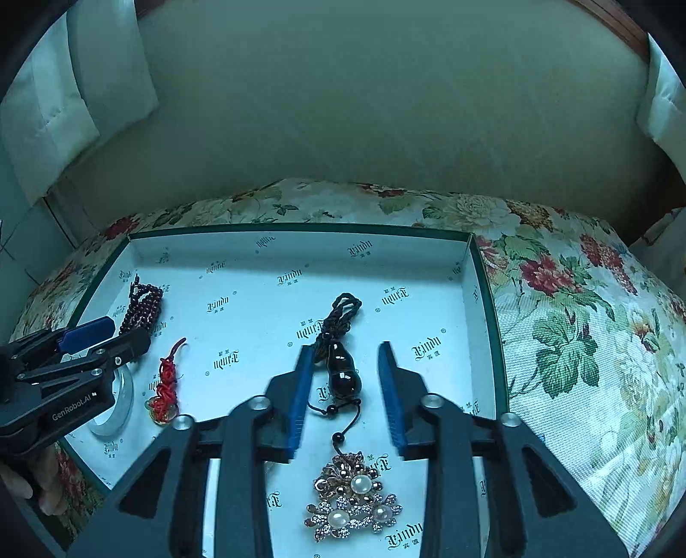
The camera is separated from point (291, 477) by 0.106 m.
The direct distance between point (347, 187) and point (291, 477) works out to 0.276 m.
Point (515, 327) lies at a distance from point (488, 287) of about 0.049 m.
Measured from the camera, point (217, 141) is 0.319 m away.
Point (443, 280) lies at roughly 0.179 m from the camera.
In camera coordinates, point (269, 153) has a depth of 0.338 m.
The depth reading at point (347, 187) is 0.284 m.
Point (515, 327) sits 0.152 m from the camera.
